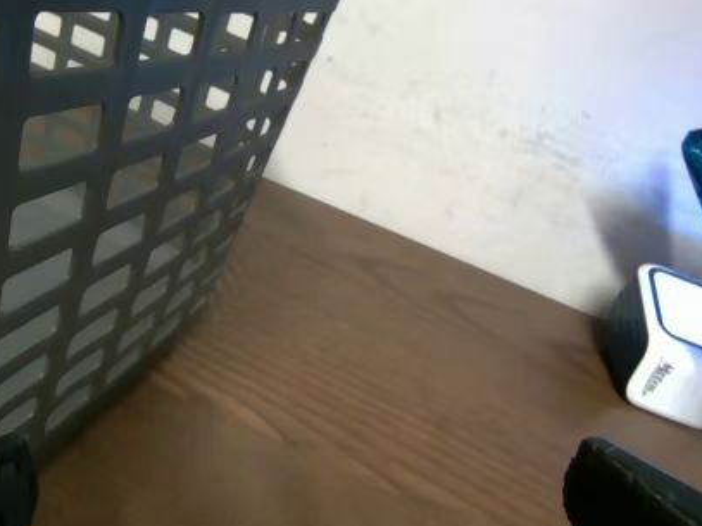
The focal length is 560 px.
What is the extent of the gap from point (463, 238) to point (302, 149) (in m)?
0.199

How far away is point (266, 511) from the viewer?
27.8 cm

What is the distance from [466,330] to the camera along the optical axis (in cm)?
50.6

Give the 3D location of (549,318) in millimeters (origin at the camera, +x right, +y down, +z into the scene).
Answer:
(197, 56, 582)

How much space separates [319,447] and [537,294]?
377 mm

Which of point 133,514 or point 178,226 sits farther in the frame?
point 133,514

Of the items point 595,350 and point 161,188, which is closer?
point 161,188

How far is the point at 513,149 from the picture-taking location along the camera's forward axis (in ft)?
1.874

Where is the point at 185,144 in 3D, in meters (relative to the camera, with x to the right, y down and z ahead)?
(-0.057, -0.041, 0.189)

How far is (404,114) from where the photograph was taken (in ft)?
1.892

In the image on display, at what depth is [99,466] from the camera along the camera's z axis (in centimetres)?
26.0

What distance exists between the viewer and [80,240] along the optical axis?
0.159m

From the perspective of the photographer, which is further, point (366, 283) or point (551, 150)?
point (551, 150)

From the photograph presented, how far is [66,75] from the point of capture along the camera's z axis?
0.119m

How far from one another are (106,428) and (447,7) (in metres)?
0.459

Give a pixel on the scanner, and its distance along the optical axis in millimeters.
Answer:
(675, 368), 474 millimeters

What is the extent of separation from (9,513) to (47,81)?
8.6cm

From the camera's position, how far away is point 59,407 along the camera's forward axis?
21.3 centimetres
